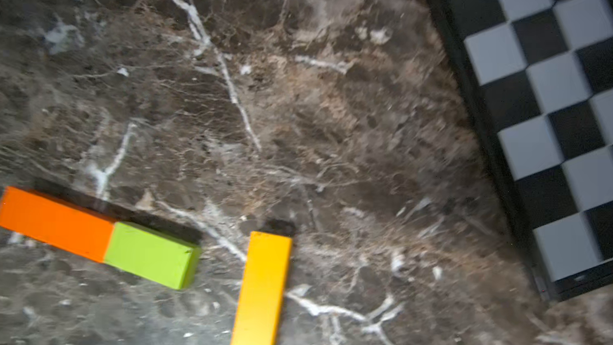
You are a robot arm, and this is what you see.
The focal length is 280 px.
Input: Longest visible extent of the green block at pixel (144, 252)?
Output: 64 millimetres
Input: How far do you reckon the green block at pixel (144, 252) is from the bright yellow bar at pixel (262, 280)?
Output: 88 millimetres
